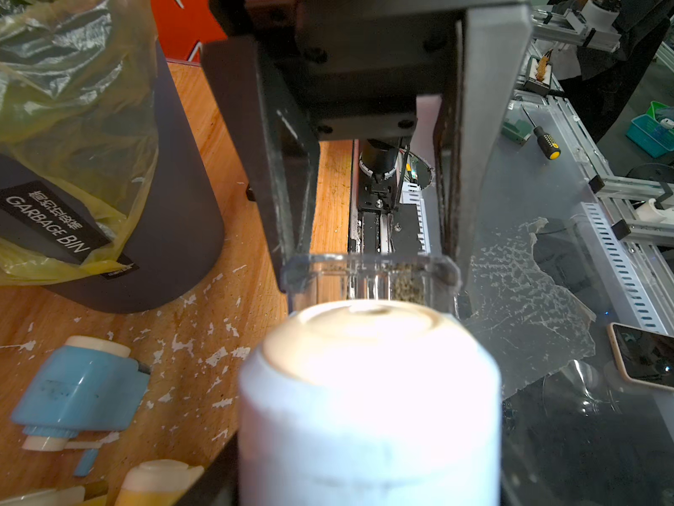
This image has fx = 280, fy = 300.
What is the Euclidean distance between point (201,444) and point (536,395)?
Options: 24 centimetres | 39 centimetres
39 centimetres
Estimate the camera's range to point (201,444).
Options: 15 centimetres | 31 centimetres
31 centimetres
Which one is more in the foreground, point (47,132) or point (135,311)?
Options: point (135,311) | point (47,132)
point (47,132)
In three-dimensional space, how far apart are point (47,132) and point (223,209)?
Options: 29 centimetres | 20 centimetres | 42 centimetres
29 centimetres
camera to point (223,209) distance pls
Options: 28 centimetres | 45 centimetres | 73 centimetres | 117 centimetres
45 centimetres
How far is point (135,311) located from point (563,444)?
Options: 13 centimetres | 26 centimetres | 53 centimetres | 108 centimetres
53 centimetres
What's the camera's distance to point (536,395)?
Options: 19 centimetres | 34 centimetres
34 centimetres
